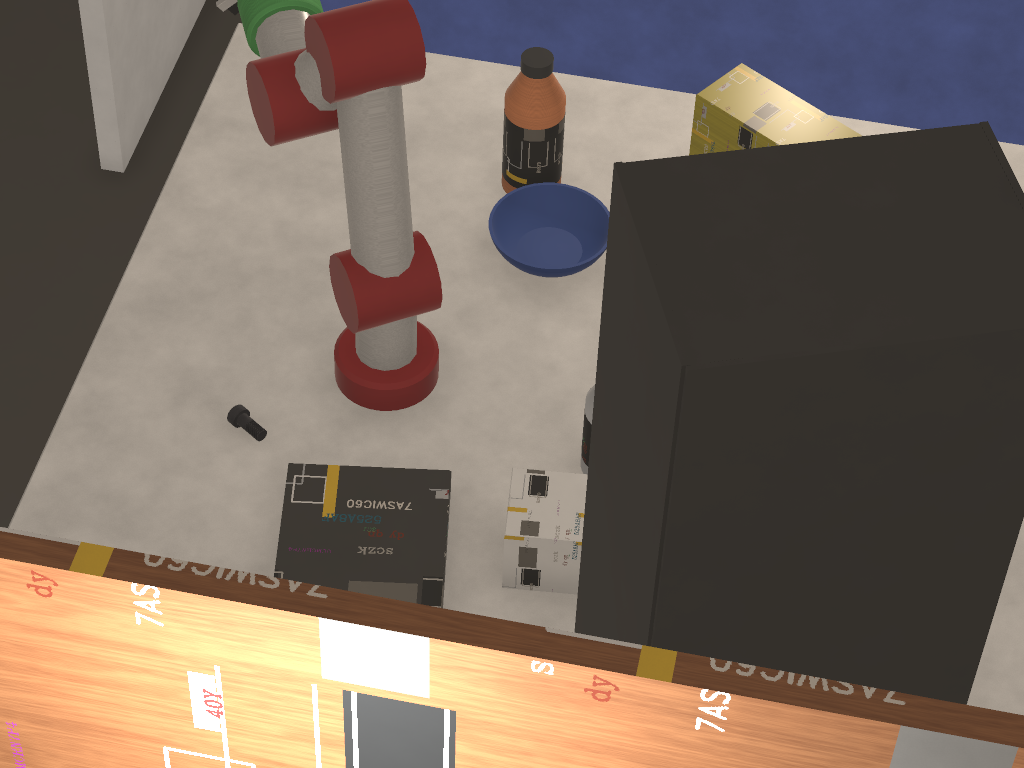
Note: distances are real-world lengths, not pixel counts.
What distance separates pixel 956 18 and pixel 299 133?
2.887 feet

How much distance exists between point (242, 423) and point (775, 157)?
27.14 inches

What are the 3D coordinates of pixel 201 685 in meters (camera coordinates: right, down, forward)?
(-0.170, 0.165, 1.269)

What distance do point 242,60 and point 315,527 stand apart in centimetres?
62.7

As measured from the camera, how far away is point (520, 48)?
101.71 inches

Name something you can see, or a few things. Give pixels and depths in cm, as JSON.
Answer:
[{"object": "bottle", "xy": [533, 123], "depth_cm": 212.6}]

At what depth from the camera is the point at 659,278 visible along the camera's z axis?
1.371m

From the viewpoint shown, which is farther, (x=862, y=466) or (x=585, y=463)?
(x=585, y=463)

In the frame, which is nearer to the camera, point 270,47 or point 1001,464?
point 1001,464

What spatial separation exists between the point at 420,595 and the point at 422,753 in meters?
0.583

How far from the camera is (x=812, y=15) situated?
2469 millimetres

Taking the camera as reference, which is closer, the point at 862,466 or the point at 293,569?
the point at 862,466

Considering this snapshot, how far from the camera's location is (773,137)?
2124 millimetres

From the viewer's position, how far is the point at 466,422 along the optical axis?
2009 mm

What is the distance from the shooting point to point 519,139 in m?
2.145

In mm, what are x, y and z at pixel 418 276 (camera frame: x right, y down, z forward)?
(-78, -90, 1931)

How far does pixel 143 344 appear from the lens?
2.060 m

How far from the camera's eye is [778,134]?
6.978ft
